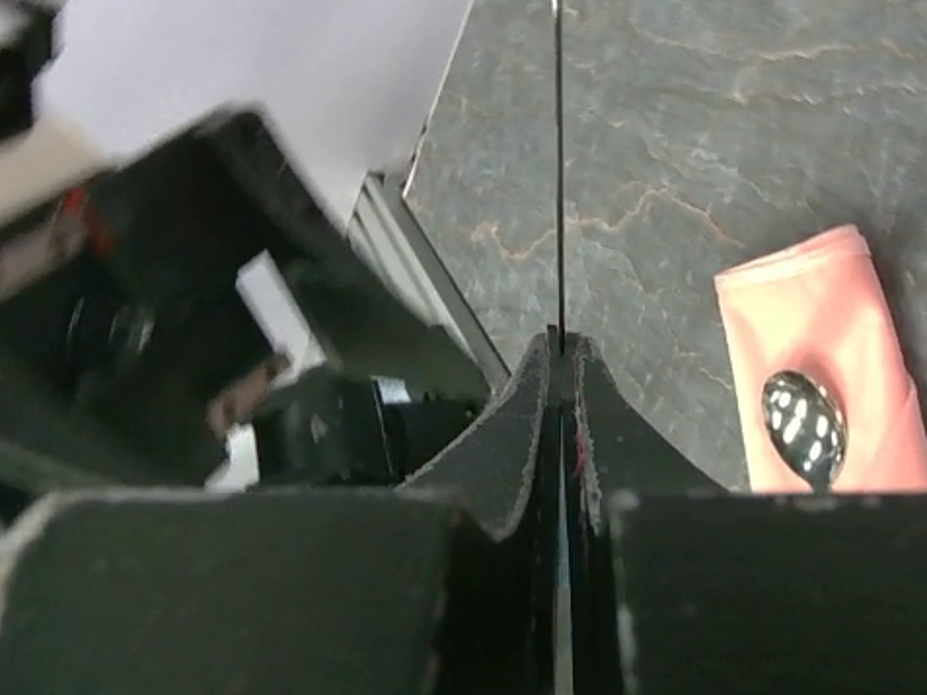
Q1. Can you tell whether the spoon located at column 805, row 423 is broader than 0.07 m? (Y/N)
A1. N

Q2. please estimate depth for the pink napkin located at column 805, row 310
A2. 0.325 m

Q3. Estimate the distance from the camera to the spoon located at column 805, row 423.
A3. 0.311 m

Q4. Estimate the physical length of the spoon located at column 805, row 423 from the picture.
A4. 0.047 m

